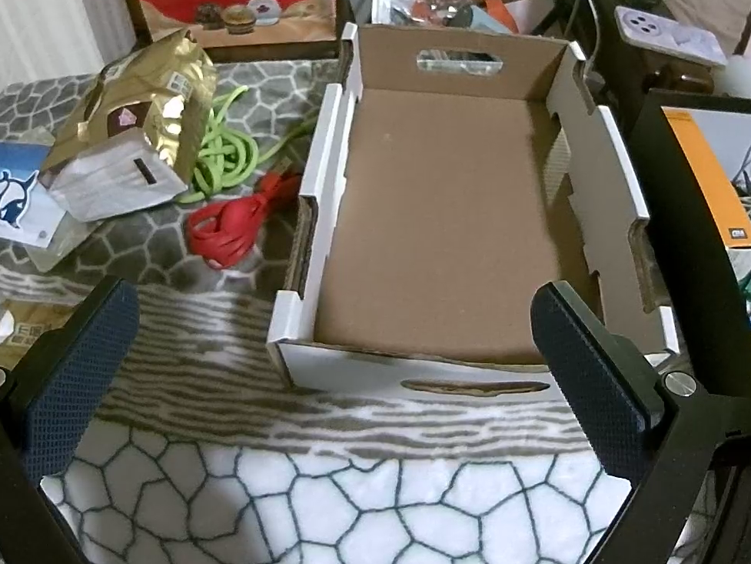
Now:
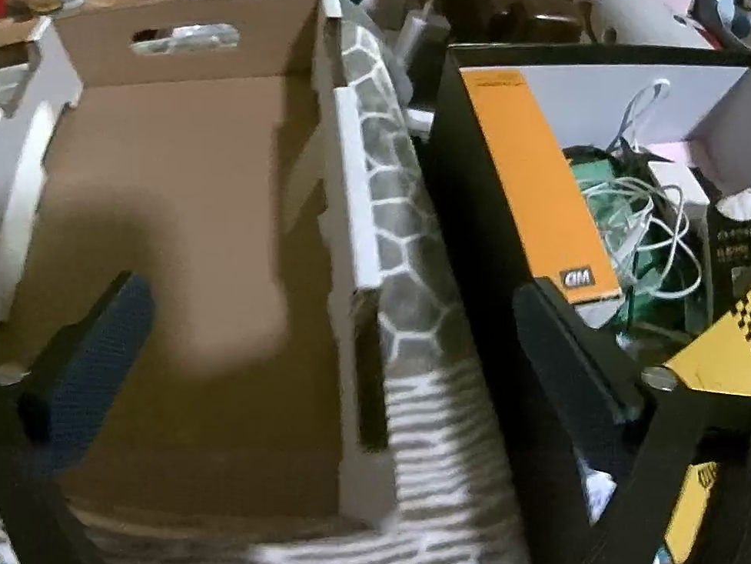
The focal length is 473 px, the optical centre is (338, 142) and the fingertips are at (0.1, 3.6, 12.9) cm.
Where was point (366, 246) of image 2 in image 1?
[639, 200]
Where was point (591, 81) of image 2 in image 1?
[728, 125]
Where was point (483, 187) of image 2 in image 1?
[669, 185]
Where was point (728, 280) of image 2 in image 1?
out of view
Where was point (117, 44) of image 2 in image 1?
[397, 57]
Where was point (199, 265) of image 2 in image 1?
[491, 223]
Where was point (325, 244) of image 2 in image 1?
[576, 215]
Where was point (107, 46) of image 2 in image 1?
[386, 58]
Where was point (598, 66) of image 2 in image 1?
[734, 114]
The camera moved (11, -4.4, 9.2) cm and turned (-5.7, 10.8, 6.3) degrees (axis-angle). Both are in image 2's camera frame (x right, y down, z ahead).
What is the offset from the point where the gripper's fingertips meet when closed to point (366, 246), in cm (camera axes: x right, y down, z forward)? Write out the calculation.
In image 1: (639, 200)
Lens distortion: too large to triangulate
Depth by eye: about 15.3 cm
Right of the camera = (x - centre x) * depth / focal length = (366 - 338) * 15.3 / 473 = 0.9 cm
Down from the camera = (y - centre y) * depth / focal length = (246 - 142) * 15.3 / 473 = 3.4 cm
Offset = (right, down, depth) - fingertips = (0.9, 3.4, 15.3) - (0.1, 3.6, 12.9) = (0.8, -0.2, 2.4) cm
Would the fingertips close on that exact spot? no
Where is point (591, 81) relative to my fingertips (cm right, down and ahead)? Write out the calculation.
In image 1: (728, 125)
Lens distortion: too large to triangulate
Depth by eye: about 26.7 cm
Right of the camera: about 16.0 cm
Down from the camera: about -3.8 cm
Offset = (right, down, depth) - fingertips = (16.0, -3.8, 26.7) - (0.1, 3.6, 12.9) = (15.9, -7.4, 13.8) cm
Would the fingertips close on that exact spot? no
